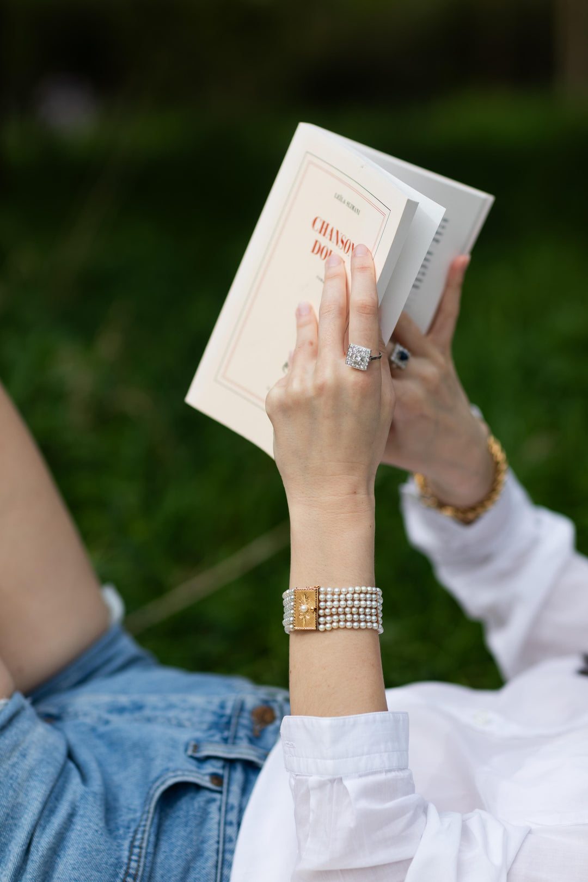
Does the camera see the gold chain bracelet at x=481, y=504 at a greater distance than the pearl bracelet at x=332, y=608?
Yes.
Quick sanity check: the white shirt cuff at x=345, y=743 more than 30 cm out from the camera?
Yes.
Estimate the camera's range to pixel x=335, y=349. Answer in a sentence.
The image puts pixel x=335, y=349 at a depth of 65.4 cm.
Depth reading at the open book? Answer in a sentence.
The image puts the open book at a depth of 73.2 cm.
